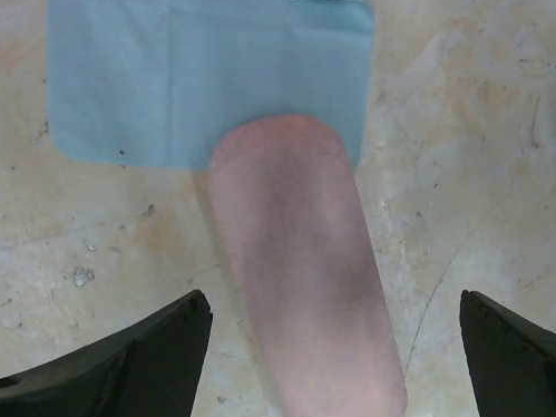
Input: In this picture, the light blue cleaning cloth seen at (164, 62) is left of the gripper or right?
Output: left
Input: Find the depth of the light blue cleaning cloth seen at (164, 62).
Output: 18.8 centimeters
